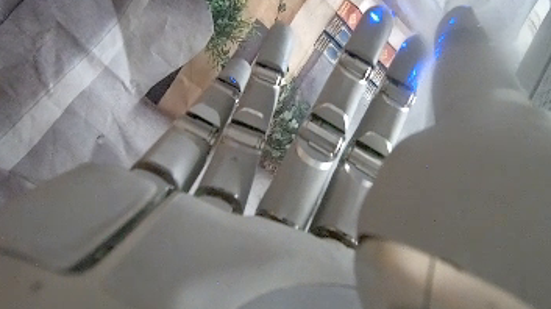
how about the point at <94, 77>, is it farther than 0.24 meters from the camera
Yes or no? yes
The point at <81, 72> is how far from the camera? 0.510 meters
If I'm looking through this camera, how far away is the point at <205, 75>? 0.541 meters
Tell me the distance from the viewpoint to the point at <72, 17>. 0.493 meters
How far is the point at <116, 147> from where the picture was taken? 0.536 meters
